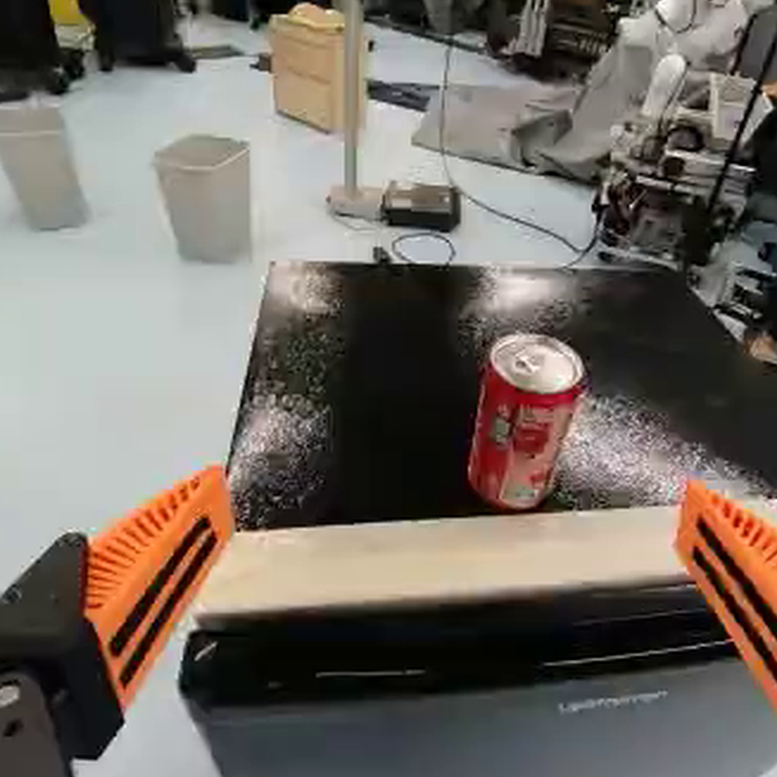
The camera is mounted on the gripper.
Tell me how wide the red drink can at (x=526, y=419) is. Round it.
6 centimeters.
In terms of distance to the camera, which is greater: the wooden cabinet at (x=312, y=74) or the pale strip at (x=443, y=569)?
The wooden cabinet.
Guess how far the red drink can at (x=526, y=419) is from the lens. Round it.
32 centimeters.
